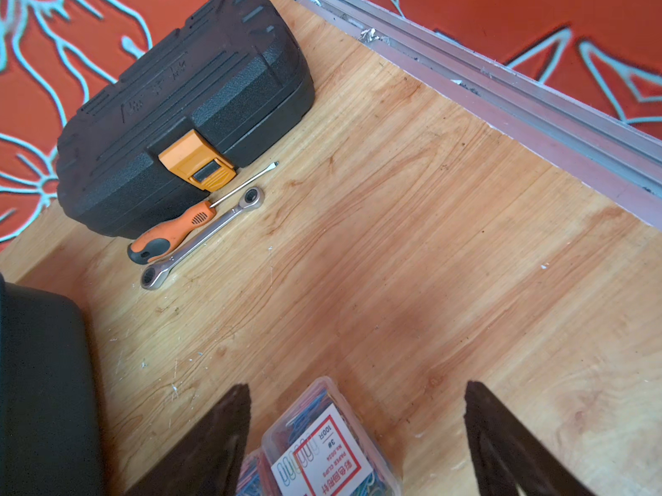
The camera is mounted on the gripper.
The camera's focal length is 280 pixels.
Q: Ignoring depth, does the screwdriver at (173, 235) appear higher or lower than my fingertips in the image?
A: The screwdriver at (173, 235) is higher in the image.
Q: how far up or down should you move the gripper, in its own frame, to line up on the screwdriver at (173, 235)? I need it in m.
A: Go 0.024m down.
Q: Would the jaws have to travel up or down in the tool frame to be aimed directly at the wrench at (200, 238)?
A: Move down.
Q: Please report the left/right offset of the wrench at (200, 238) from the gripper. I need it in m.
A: 0.149m left, more or less.
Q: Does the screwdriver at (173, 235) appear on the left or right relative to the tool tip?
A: Going by the photo, left.
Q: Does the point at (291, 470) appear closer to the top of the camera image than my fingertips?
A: No.
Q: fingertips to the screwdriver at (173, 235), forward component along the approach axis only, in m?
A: 0.167m more.
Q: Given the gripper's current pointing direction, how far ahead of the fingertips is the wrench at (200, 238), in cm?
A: 16.9cm along the approach axis.
